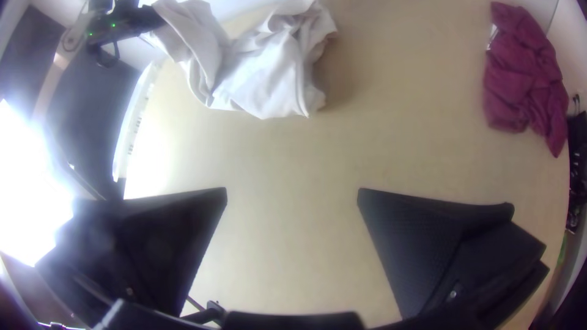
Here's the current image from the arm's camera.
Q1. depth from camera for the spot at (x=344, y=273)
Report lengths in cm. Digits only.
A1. 23.6

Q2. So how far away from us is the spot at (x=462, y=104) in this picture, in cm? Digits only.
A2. 22.3

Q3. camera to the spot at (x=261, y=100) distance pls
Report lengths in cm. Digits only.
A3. 32.1

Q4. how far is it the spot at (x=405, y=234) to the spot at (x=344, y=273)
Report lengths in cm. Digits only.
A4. 22.6

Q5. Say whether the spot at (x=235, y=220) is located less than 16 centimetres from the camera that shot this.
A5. no

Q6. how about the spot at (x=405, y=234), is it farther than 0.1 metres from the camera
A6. no

